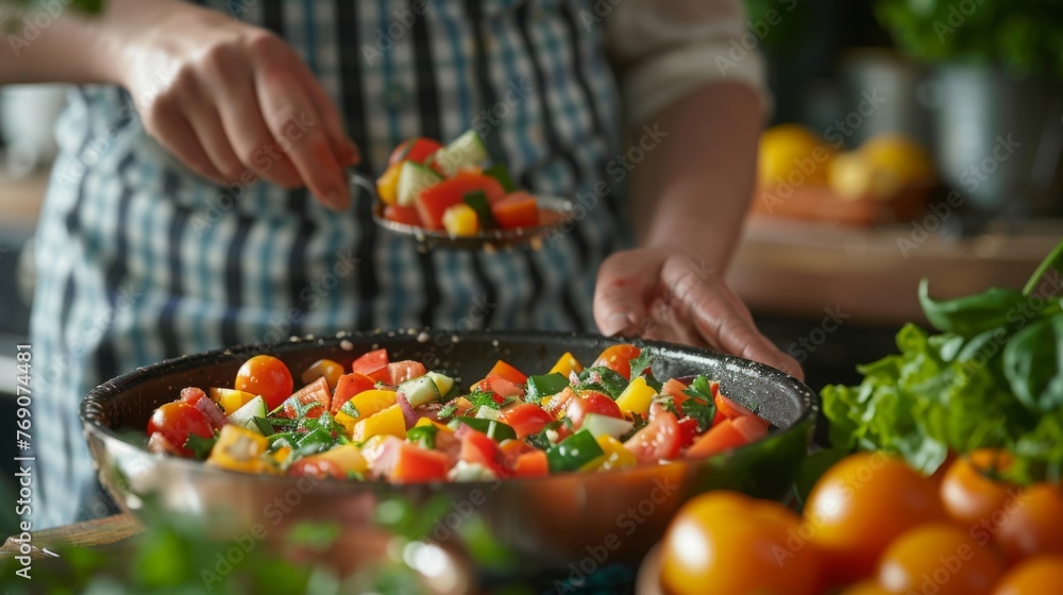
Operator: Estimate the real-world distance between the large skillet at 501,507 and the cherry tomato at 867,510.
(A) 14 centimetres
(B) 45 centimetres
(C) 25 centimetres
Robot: A
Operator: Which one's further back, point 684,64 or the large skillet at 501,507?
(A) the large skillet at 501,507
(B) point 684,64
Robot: B
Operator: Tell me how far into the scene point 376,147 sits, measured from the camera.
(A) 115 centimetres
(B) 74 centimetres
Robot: A
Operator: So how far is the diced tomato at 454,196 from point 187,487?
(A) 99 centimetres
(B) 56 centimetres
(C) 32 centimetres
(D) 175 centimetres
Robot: C
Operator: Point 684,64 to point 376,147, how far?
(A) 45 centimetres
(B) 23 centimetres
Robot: B
